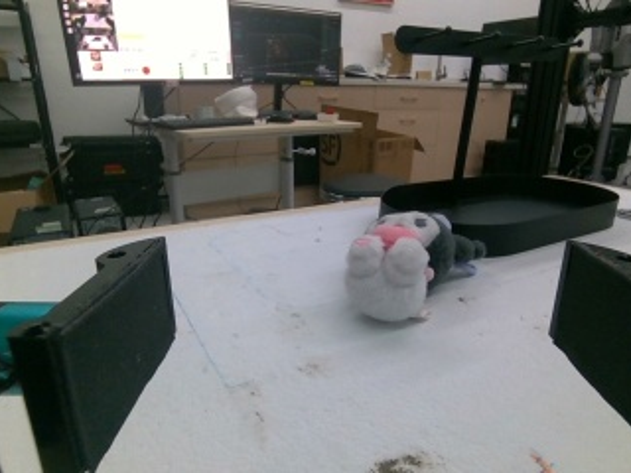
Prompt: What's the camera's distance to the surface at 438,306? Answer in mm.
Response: approx. 286 millimetres

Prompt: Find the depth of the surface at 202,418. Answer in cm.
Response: approx. 18.6 centimetres

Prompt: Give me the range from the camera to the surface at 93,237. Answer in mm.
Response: approx. 411 millimetres

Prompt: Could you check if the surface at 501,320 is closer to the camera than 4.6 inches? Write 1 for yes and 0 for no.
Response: 0

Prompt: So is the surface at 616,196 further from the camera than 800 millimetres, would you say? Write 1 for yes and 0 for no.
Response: 0

